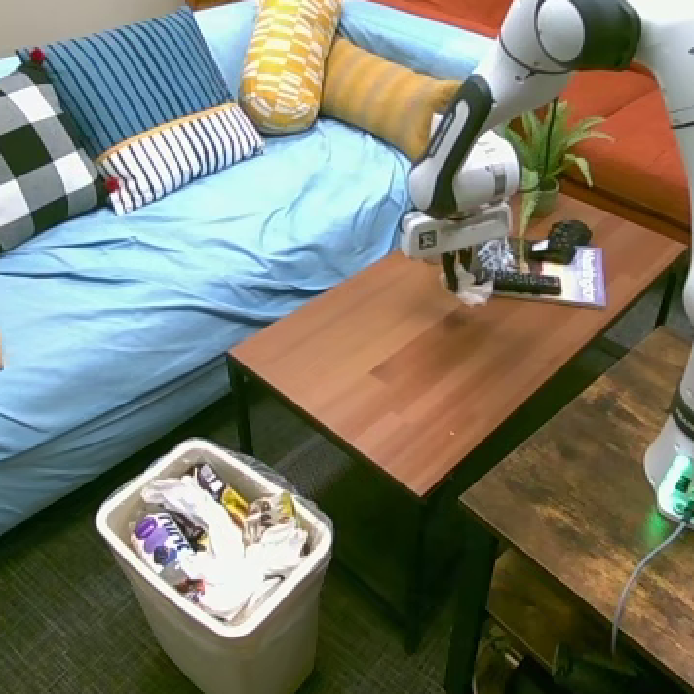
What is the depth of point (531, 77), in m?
0.953
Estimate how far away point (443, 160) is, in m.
1.069
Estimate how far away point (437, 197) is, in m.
1.099
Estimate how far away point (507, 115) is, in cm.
99.5
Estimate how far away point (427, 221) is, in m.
1.271
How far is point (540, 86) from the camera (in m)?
0.962
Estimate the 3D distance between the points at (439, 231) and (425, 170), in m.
0.210
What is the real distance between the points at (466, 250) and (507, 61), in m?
0.443
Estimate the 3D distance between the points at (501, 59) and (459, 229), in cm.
38.9
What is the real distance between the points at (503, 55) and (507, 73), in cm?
2.3
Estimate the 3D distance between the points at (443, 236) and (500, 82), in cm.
37.7
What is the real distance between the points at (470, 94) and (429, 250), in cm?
36.5
